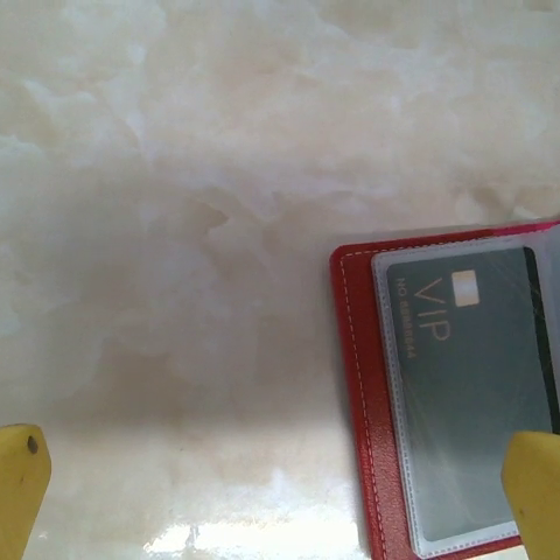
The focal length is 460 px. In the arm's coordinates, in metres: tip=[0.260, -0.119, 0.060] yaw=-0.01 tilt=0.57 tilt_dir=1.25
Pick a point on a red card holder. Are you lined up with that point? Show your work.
Red card holder: at (356, 408)
Spot straight below the gripper: (245, 407)
Offset right in the picture ~ 0.035 m
Offset up in the picture ~ -0.001 m
Picture right, in the arm's axes = (cos(yaw), sin(yaw)) = (cos(-0.01), sin(-0.01)) = (1.000, -0.010)
Picture up, in the arm's axes = (-sin(yaw), cos(yaw)) = (0.010, 1.000)
Move = offset right * picture right + offset up * picture up = 0.035 * (1.000, -0.010) + (-0.001) * (0.010, 1.000) = (0.035, -0.001) m
Target = tip + move = (0.260, -0.119) + (0.035, -0.001) = (0.295, -0.120) m
Distance to move = sqrt(0.035**2 + (-0.001)**2) = 0.035 m
Lined up (within 0.02 m)? 0.035 >= 0.02, so no
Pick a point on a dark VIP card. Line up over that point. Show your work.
Dark VIP card: at (478, 373)
Spot straight below the gripper: (245, 407)
Offset right in the picture ~ 0.074 m
Offset up in the picture ~ 0.010 m
Picture right, in the arm's axes = (cos(yaw), sin(yaw)) = (cos(-0.01), sin(-0.01)) = (1.000, -0.010)
Picture up, in the arm's axes = (-sin(yaw), cos(yaw)) = (0.010, 1.000)
Move = offset right * picture right + offset up * picture up = 0.074 * (1.000, -0.010) + 0.010 * (0.010, 1.000) = (0.074, 0.009) m
Target = tip + move = (0.260, -0.119) + (0.074, 0.009) = (0.334, -0.110) m
Distance to move = sqrt(0.074**2 + 0.009**2) = 0.075 m
Lined up before moving (within 0.02 m)? 0.075 >= 0.02, so no
